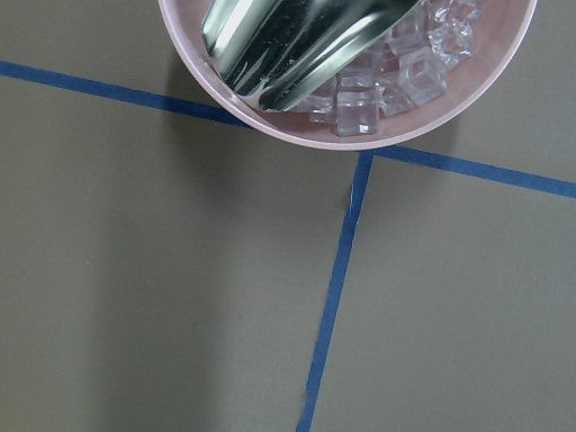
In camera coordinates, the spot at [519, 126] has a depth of 37.1 cm.
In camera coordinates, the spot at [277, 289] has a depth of 37.4 cm.
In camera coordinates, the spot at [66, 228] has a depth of 37.1 cm.
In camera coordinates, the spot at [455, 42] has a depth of 31.5 cm.
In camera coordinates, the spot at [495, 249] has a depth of 37.4 cm.
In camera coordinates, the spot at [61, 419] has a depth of 37.5 cm.
